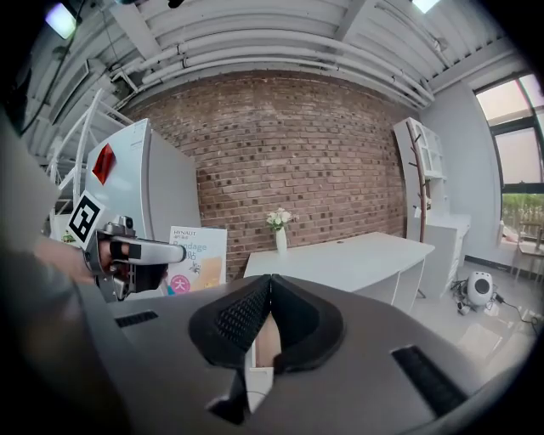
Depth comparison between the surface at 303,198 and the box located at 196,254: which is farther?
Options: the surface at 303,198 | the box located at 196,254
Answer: the surface at 303,198
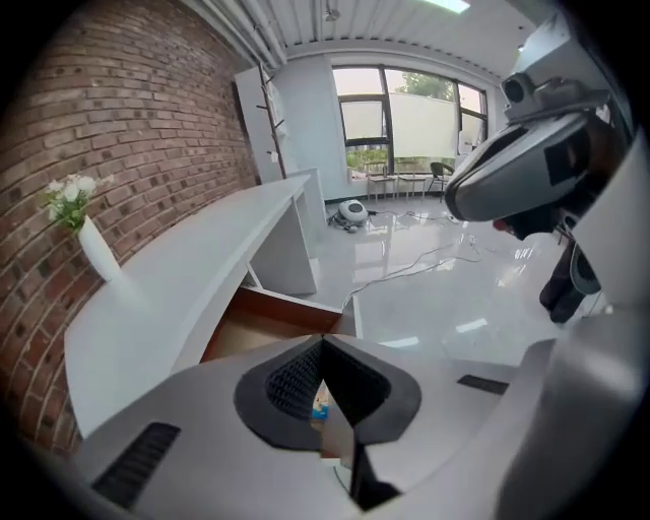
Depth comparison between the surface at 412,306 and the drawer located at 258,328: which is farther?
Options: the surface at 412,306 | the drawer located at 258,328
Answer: the surface at 412,306
